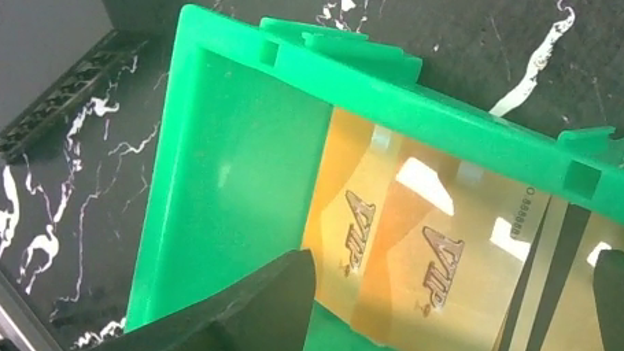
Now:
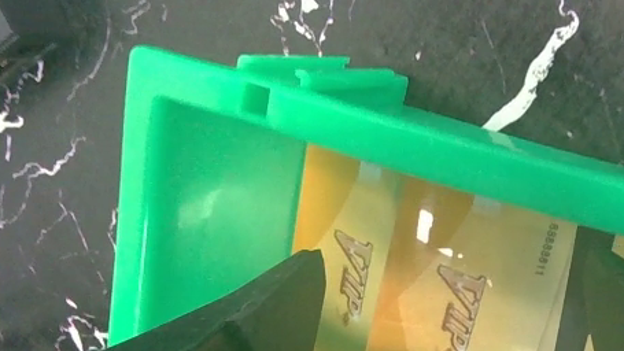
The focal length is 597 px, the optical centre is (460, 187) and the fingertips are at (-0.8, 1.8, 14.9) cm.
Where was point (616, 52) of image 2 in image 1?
[607, 43]
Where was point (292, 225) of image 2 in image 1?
[312, 184]
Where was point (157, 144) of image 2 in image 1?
[194, 91]
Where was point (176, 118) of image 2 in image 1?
[211, 67]
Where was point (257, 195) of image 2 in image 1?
[282, 154]
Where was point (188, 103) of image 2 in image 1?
[220, 53]
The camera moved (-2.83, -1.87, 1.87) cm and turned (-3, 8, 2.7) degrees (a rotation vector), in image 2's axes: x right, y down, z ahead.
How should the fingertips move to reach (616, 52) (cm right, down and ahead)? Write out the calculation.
In image 1: (607, 43)
Lens distortion: small
Corrected for the turn = (607, 43) rotated by (3, -8, -2.7) degrees = (515, 8)
Disparity in x = 515 - 616 = -101 px
Pixels from centre = 515 - 460 = 55 px
Depth = (focal length · move right - pixels from centre · move ahead) / disparity = (597 · (-2.83) - 55 · 1.87) / (-101) = (-1689.51 - 102.85) / (-101) = -1792.36 / (-101) = 17.7 cm
Right of the camera = (x - centre x) · depth / focal length = (616 - 460) · 17.7 / 597 = 4.6 cm
Down from the camera = (y - centre y) · depth / focal length = (52 - 187) · 17.7 / 597 = -4.0 cm
Offset = (right, down, depth) - fingertips = (4.6, -4.0, 17.7) - (-0.8, 1.8, 14.9) = (5.4, -5.8, 2.8) cm
Between the fingers? no
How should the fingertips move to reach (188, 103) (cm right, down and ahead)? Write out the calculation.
In image 1: (220, 53)
Lens distortion: small
Corrected for the turn = (220, 53) rotated by (3, -8, -2.7) degrees = (105, 23)
Disparity in x = 105 - 188 = -83 px
Pixels from centre = 105 - 460 = -355 px
Depth = (focal length · move right - pixels from centre · move ahead) / disparity = (597 · (-2.83) - (-355) · 1.87) / (-83) = (-1689.51 - (-663.85)) / (-83) = -1025.66 / (-83) = 12.4 cm
Right of the camera = (x - centre x) · depth / focal length = (188 - 460) · 12.4 / 597 = -5.6 cm
Down from the camera = (y - centre y) · depth / focal length = (103 - 187) · 12.4 / 597 = -1.7 cm
Offset = (right, down, depth) - fingertips = (-5.6, -1.7, 12.4) - (-0.8, 1.8, 14.9) = (-4.8, -3.5, -2.5) cm
Between the fingers? no
